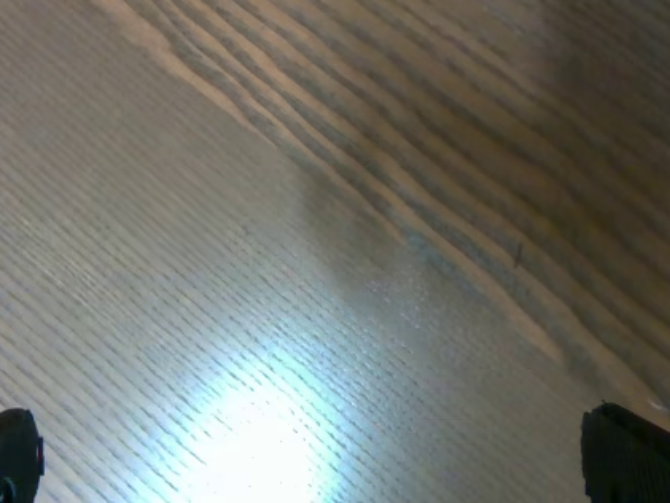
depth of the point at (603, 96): 0.20 m.
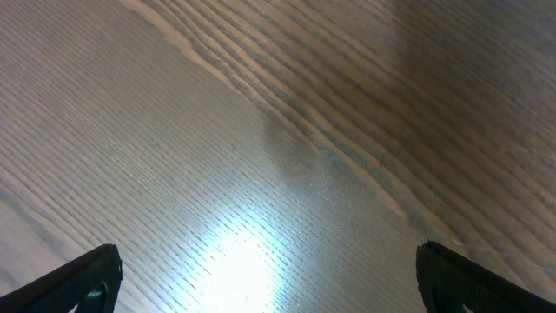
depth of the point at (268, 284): 0.21 m.
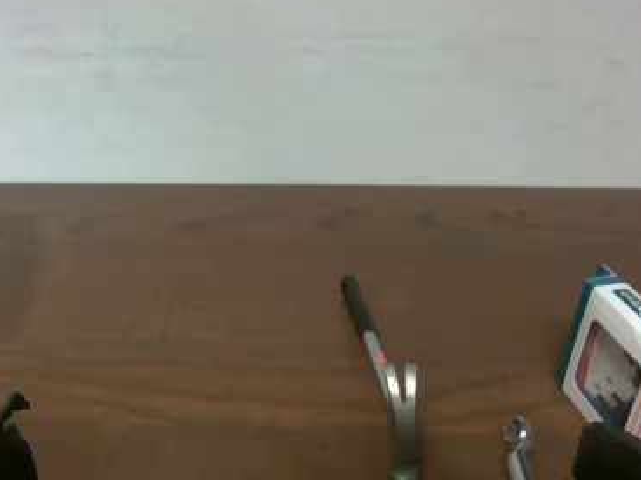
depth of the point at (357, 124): 0.58 m.
